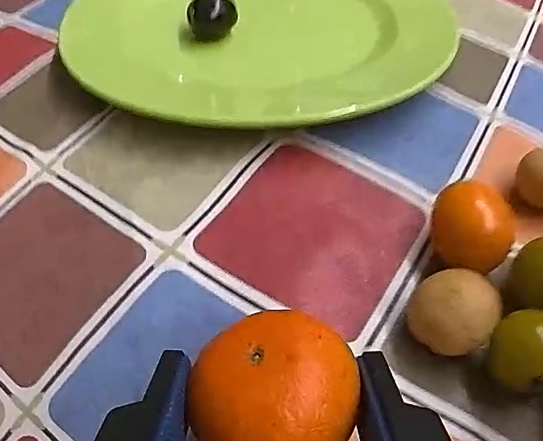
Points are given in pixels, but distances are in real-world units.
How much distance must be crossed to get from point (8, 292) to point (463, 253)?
16.1cm

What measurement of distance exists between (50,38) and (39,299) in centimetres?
19.0

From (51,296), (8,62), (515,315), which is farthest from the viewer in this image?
(8,62)

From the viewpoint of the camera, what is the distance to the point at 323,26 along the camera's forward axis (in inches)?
10.65

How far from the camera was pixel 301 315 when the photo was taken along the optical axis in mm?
118

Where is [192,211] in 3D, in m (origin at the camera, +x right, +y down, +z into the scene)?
(-0.030, -0.004, 0.191)

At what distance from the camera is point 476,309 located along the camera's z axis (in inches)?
5.55

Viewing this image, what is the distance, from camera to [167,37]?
0.26m

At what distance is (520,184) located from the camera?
0.19 metres

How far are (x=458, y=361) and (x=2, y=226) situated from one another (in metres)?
0.18

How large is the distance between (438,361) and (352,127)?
0.11 m

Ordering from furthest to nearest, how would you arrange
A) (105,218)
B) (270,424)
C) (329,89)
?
(329,89), (105,218), (270,424)

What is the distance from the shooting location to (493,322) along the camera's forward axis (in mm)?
142

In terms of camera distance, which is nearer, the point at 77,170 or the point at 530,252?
the point at 530,252

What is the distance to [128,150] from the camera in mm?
212

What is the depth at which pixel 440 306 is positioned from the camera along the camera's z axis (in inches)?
5.66

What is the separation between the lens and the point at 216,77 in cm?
23.8

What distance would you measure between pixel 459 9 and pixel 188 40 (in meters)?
0.18

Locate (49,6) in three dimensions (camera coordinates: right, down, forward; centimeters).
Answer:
(-15.5, -15.1, 30.8)

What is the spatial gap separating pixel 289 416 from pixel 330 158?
0.426 feet

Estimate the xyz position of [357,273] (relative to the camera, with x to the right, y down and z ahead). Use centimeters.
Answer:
(3.0, 1.8, 17.4)

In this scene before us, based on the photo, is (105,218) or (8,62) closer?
(105,218)

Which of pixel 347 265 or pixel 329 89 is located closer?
pixel 347 265
